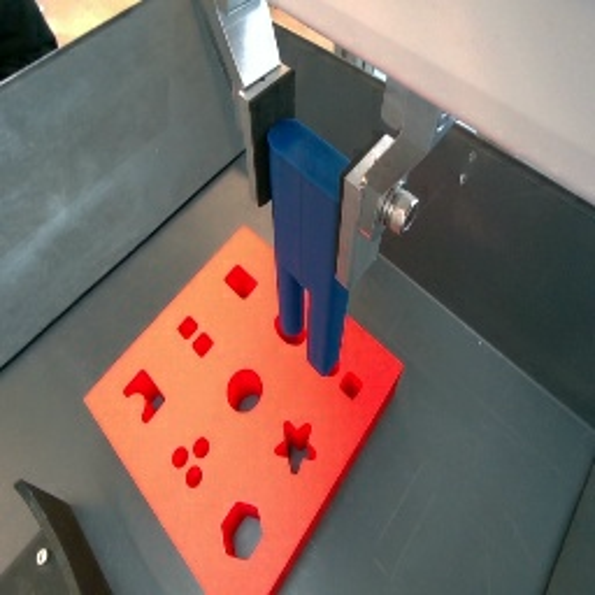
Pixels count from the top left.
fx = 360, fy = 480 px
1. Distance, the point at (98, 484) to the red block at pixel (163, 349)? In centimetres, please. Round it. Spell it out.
Twelve centimetres.
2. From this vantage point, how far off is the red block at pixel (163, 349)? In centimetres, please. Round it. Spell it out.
Thirty-eight centimetres.
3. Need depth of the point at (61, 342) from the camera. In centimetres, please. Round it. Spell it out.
Forty-five centimetres.
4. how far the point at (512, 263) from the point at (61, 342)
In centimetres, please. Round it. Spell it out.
Fifty-two centimetres.
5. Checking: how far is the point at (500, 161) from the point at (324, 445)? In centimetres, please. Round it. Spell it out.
Twenty-five centimetres.
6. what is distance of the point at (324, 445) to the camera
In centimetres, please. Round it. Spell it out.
Thirty-three centimetres.
